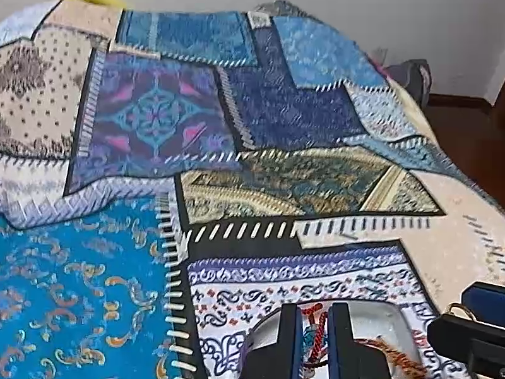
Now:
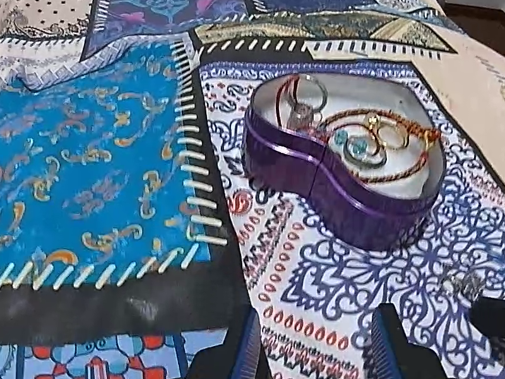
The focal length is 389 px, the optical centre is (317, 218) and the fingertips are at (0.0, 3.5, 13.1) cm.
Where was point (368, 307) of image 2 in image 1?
out of view
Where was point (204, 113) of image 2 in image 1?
[196, 330]
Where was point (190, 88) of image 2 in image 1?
[179, 293]
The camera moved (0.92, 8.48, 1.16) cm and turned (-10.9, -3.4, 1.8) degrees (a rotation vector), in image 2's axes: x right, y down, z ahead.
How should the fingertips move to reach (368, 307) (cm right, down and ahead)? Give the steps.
Match in image 1: out of view, so can't triangulate
Estimated depth ≈ 15.4 cm
Right of the camera = (x − centre x) × depth ÷ focal length = (368 − 317) × 15.4 ÷ 389 = 2.0 cm
Down from the camera = (y − centre y) × depth ÷ focal length = (307 − 218) × 15.4 ÷ 389 = 3.5 cm
Offset = (right, down, depth) − fingertips = (2.0, 3.5, 15.4) − (0.0, 3.5, 13.1) = (2.0, 0.0, 2.3) cm
Is that point where the fingertips would close? no
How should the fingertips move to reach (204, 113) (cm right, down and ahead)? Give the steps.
Match in image 1: (196, 330)
Lens distortion: too large to triangulate
Estimated depth ≈ 21.1 cm
Right of the camera ≈ -6.5 cm
Down from the camera ≈ -6.0 cm
Offset = (right, down, depth) − fingertips = (-6.5, -6.0, 21.1) − (0.0, 3.5, 13.1) = (-6.5, -9.5, 8.0) cm
Is that point where the fingertips would close? no
